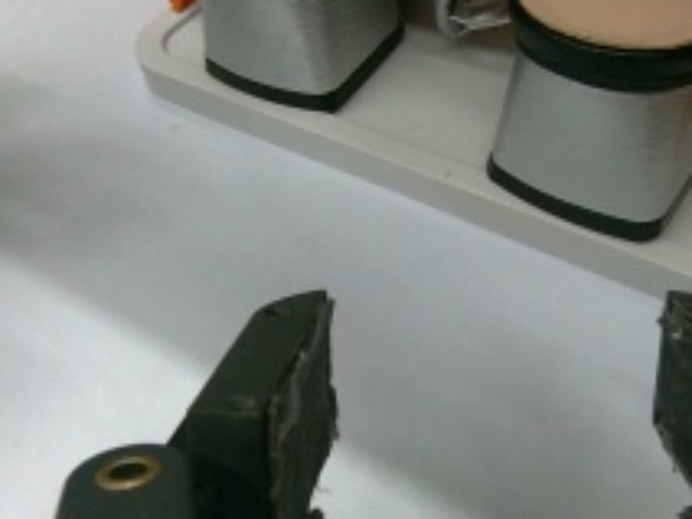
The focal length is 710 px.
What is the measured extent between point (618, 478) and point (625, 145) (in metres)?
0.075

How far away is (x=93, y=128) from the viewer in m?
0.252

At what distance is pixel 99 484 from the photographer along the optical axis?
0.063 metres

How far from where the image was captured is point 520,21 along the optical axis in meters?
0.155

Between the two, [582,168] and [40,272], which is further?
[40,272]

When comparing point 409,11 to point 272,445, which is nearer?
point 272,445

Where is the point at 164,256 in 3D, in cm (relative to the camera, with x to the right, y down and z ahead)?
(-5.1, -0.1, 21.1)

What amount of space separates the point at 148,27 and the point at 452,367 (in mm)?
171

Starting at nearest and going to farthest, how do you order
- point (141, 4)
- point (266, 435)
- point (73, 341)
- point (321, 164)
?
point (266, 435)
point (73, 341)
point (321, 164)
point (141, 4)

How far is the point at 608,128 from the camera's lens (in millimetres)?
156

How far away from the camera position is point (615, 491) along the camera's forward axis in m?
0.147

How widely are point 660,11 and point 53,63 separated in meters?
0.219

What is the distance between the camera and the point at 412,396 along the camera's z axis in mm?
169

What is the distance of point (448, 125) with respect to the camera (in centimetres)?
21.7

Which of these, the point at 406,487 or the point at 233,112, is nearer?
the point at 406,487

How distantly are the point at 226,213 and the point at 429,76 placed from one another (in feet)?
0.259

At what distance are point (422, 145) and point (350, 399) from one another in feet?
0.272

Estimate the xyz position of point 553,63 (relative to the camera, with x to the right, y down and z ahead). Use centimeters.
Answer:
(4.5, -4.3, 15.3)

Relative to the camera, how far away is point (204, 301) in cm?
19.8

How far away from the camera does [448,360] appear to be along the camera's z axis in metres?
0.174

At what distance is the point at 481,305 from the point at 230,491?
12.4cm

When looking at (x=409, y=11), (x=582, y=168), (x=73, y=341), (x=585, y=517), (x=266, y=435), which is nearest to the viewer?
(x=266, y=435)

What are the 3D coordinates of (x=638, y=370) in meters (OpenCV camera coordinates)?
(0.071, 0.027, 0.164)
